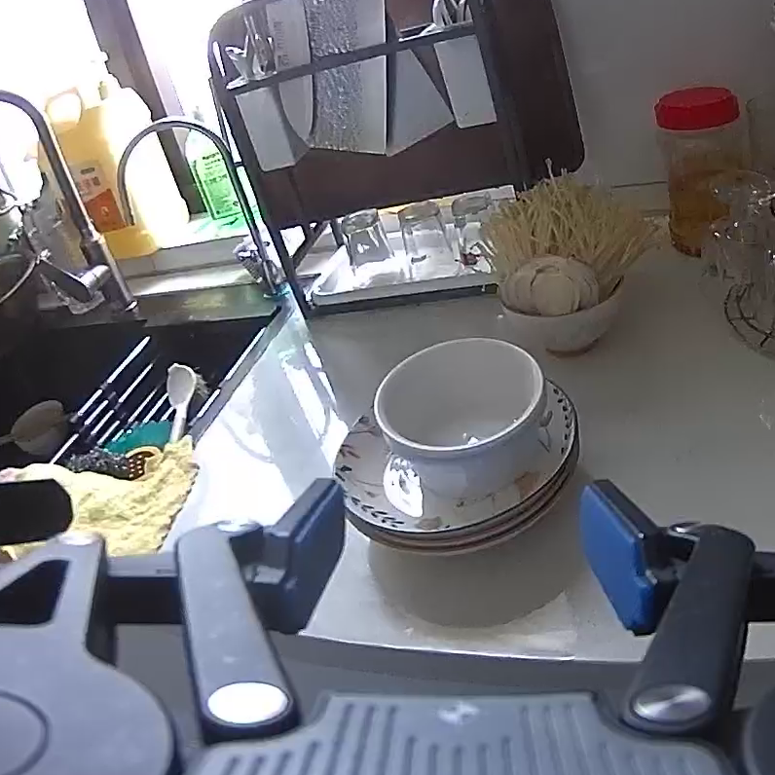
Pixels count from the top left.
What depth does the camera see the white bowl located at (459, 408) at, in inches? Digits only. 22.1
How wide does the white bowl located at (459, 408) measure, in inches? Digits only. 4.7
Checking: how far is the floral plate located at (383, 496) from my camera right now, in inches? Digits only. 20.6
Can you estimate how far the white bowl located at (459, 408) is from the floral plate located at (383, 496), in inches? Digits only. 3.6
